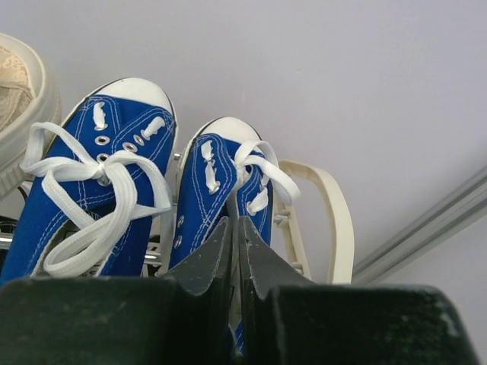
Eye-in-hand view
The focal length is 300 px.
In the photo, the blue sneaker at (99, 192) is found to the left of the gripper.
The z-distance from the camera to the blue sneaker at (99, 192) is 17.6 centimetres.
